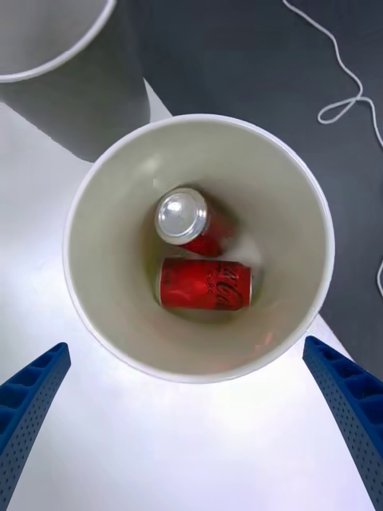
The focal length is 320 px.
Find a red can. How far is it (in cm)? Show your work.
Position in the image: (175, 283)
Edge pixels: (203, 308), (205, 259)
Size in pixels = √((205 - 203)² + (308 - 259)²) = 49 px
True size ≈ 5.6 cm
Distance from the camera = focal length × true size / size in pixels = 320 × 5.6 / 49 = 36.6 cm
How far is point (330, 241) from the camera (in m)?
0.223
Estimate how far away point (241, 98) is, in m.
1.500
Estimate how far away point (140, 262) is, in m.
0.368
